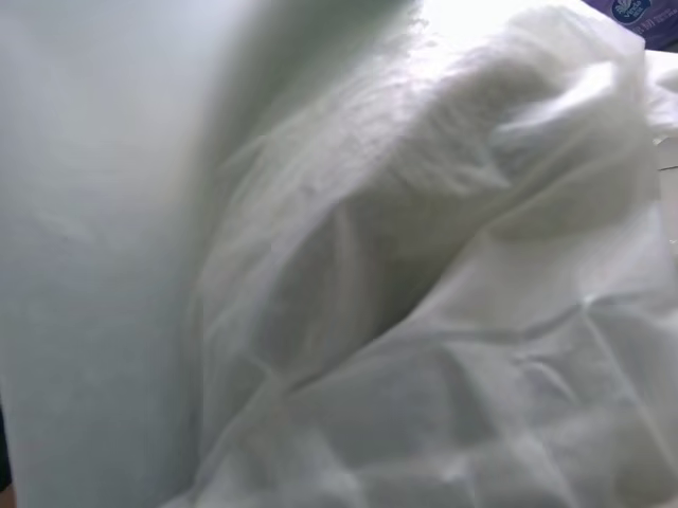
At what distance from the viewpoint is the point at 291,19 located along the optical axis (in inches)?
7.98

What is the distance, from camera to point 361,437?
3.78 inches
